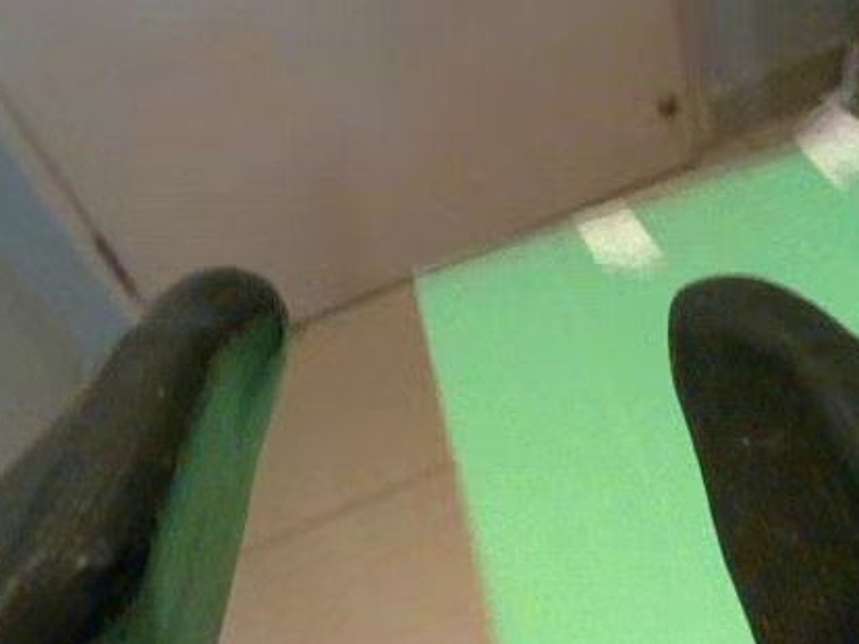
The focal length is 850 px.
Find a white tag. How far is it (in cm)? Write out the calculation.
Position in the image: (617, 239)
Edges: (595, 255), (641, 224)
Span in pixels = sqrt((641 - 595)^2 + (255 - 224)^2) = 55 px
Actual span ≈ 3.4 cm
Depth = focal length * actual span / span in pixels = 850 * 3.4 / 55 = 52.5 cm
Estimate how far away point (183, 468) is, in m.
0.066
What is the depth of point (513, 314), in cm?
47.1
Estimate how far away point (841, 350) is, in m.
0.075
